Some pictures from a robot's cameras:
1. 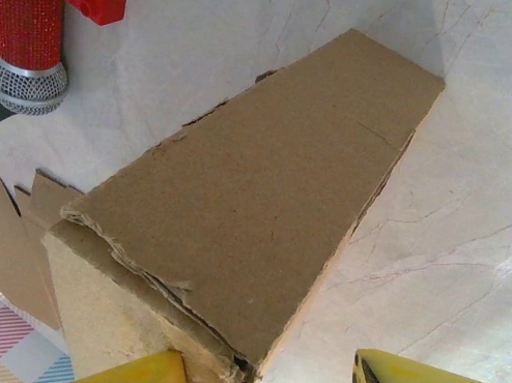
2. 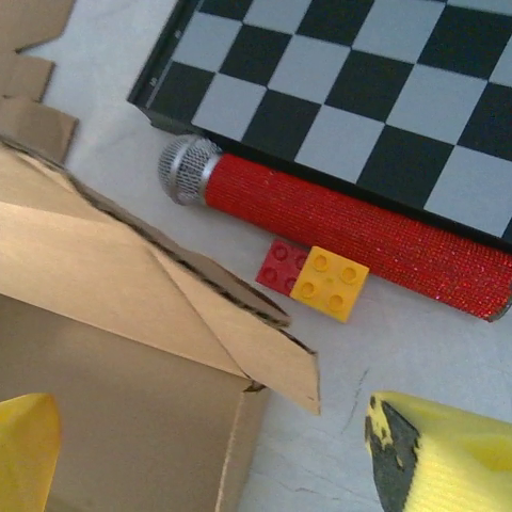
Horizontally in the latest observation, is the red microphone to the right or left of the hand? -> right
